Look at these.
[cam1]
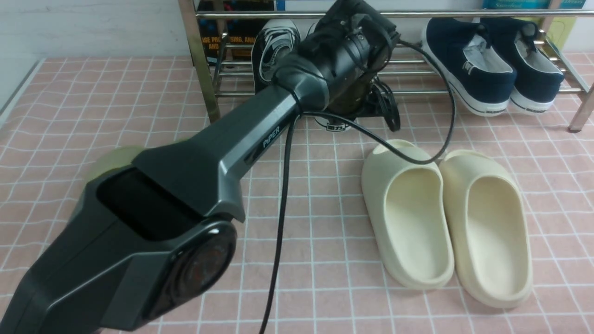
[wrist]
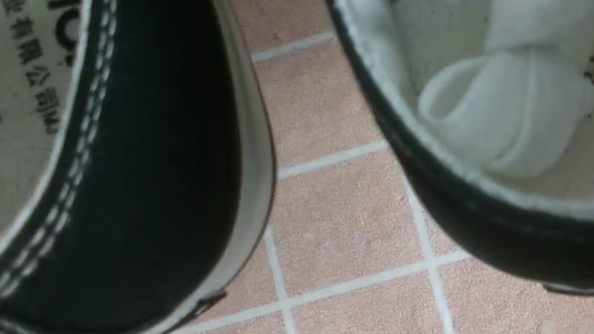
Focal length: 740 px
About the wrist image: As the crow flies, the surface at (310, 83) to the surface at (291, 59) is 1.1 cm.
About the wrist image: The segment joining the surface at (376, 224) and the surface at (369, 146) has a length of 2.6 cm.
